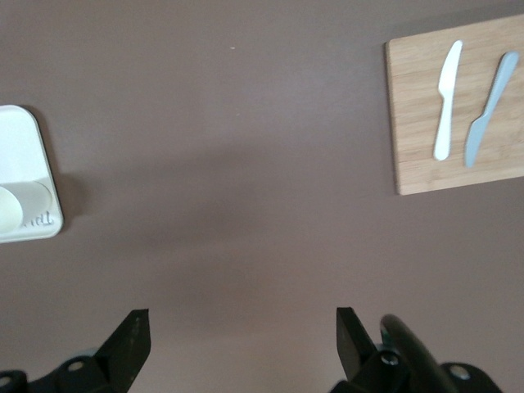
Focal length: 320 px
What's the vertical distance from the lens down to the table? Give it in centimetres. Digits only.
52.0

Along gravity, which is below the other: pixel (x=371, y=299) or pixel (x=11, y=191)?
pixel (x=371, y=299)

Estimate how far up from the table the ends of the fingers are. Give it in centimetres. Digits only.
37.4

